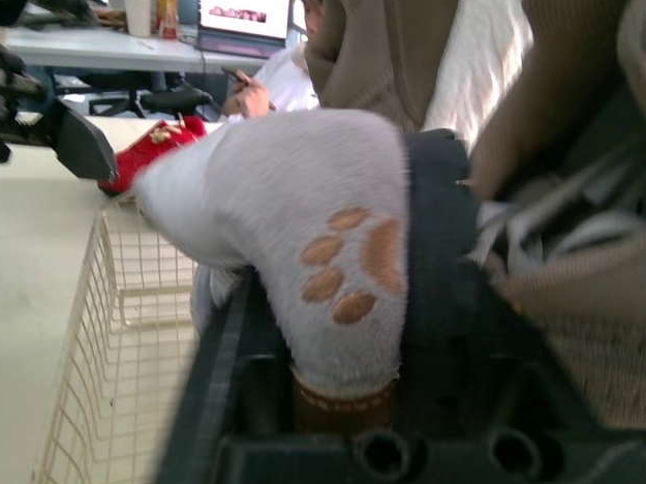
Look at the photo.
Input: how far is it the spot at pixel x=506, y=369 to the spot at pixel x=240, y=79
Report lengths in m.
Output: Approximately 1.064 metres.
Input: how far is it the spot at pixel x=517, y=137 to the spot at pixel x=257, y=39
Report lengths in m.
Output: Approximately 1.368 metres.
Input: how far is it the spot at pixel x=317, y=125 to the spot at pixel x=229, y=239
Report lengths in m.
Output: Approximately 0.023 metres.
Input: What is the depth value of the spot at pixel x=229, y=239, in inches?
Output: It's 2.7 inches away.
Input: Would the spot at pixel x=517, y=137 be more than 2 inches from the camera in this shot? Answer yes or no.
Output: Yes.
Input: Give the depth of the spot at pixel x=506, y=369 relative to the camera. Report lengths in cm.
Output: I'd estimate 6.3 centimetres.
